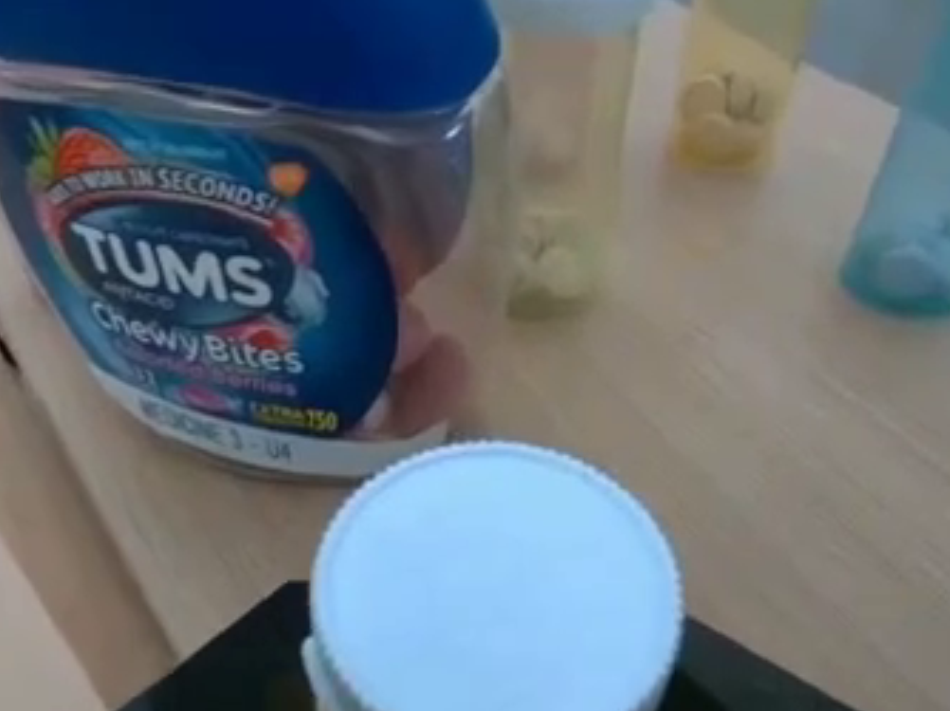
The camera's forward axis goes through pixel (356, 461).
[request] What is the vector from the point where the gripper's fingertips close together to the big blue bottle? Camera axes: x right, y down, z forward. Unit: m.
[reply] -0.027, -0.049, -0.001
